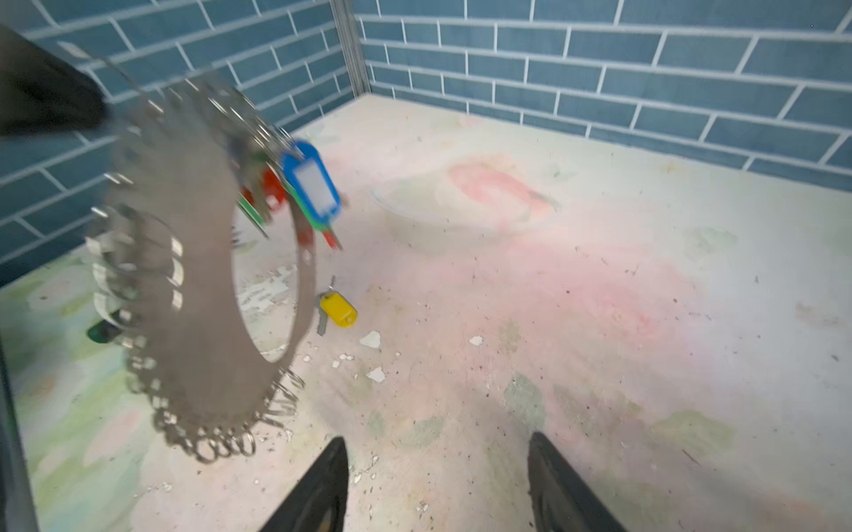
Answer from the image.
forward reach from the fingertips to the yellow-tagged key at (335,305) ... 20.7 cm.
sideways alignment to the yellow-tagged key at (335,305) ... Left 9.8 cm.
